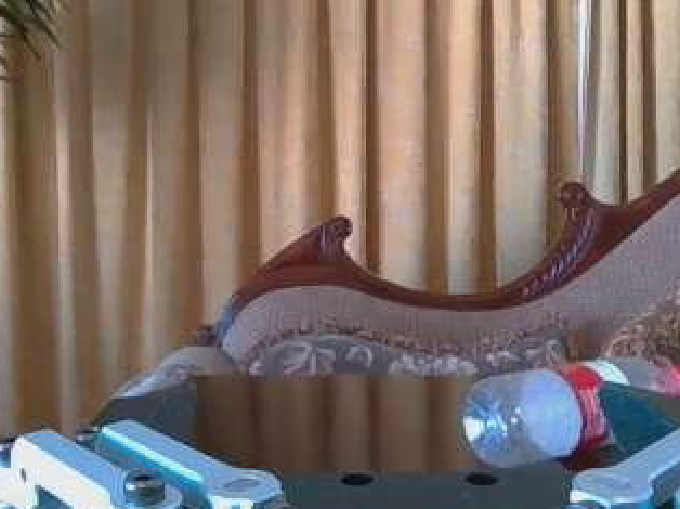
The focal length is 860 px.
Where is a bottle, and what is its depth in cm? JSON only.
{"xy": [522, 416], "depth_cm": 58.7}
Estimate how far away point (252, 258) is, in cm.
257.8
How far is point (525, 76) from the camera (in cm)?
248.8
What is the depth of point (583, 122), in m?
2.511
